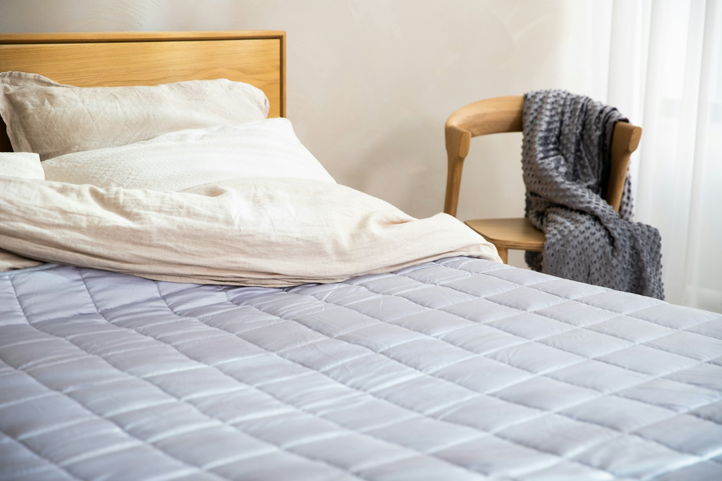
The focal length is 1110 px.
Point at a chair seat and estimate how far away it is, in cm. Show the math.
Position in the image: (509, 233)
Edges: (464, 223), (543, 241)
Apparent size = √((543 − 464)² + (241 − 223)²) = 81 px
Actual size ≈ 22.3 cm
Depth = focal length × actual size / apparent size = 1110 × 22.3 / 81 = 305.6 cm
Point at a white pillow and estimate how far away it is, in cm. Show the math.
Position in the image: (194, 158)
Edges: (45, 169), (307, 150)
Apparent size = √((307 − 45)² + (169 − 150)²) = 263 px
Actual size ≈ 58.9 cm
Depth = focal length × actual size / apparent size = 1110 × 58.9 / 263 = 248.6 cm
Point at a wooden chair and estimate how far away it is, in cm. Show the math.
Position in the image: (512, 122)
Edges: (448, 162), (626, 176)
Apparent size = √((626 − 448)² + (176 − 162)²) = 179 px
Actual size ≈ 50.0 cm
Depth = focal length × actual size / apparent size = 1110 × 50.0 / 179 = 310.1 cm
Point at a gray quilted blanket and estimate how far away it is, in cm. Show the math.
Position in the image: (581, 197)
Edges: (541, 90), (619, 289)
Apparent size = √((619 − 541)² + (289 − 90)²) = 214 px
Actual size ≈ 59.0 cm
Depth = focal length × actual size / apparent size = 1110 × 59.0 / 214 = 306.0 cm
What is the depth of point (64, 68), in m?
2.721
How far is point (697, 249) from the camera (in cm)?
333.6
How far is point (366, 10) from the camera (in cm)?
324.8
